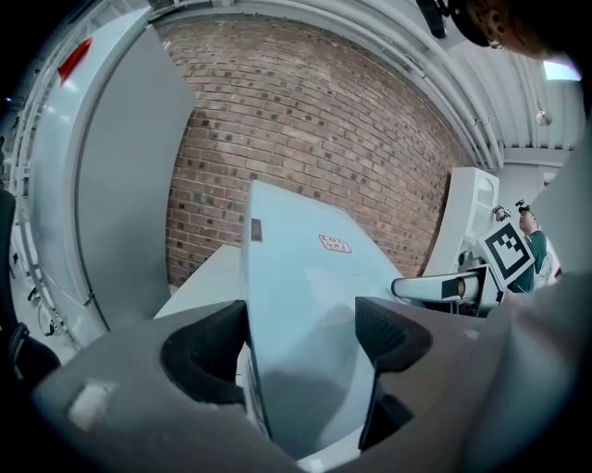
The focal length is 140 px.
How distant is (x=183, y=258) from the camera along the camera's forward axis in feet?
2.285

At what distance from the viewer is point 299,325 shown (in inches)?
2.82

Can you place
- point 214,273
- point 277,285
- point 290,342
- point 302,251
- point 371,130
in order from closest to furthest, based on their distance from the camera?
point 290,342 < point 277,285 < point 302,251 < point 214,273 < point 371,130

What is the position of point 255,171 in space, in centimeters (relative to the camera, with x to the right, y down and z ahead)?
(-21.5, -32.4, 66.8)

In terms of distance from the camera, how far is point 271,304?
7.5 cm

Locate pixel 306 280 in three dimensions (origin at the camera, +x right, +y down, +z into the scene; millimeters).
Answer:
(7, 34, 99)

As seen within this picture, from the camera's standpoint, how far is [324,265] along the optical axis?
113 mm

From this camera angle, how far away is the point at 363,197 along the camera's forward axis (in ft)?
2.701

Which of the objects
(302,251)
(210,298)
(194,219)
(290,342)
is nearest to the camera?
(290,342)

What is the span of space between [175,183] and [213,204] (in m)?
0.259

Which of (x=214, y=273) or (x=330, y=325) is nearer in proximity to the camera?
(x=330, y=325)

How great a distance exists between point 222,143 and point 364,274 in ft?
2.711

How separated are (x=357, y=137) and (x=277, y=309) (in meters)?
0.982

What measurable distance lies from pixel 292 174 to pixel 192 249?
28.11 inches

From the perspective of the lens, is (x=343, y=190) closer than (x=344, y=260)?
No

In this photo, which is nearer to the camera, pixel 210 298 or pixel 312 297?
pixel 312 297

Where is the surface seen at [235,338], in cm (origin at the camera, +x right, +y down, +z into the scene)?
(-3.4, 5.8, 6.3)

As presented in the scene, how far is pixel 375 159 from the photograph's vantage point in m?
0.773

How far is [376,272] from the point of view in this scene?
0.434 feet

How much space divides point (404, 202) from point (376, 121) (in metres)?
0.626

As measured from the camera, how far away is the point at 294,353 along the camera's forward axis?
0.197ft

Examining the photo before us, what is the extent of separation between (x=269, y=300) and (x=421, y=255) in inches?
63.93

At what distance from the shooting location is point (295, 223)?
13.4 centimetres
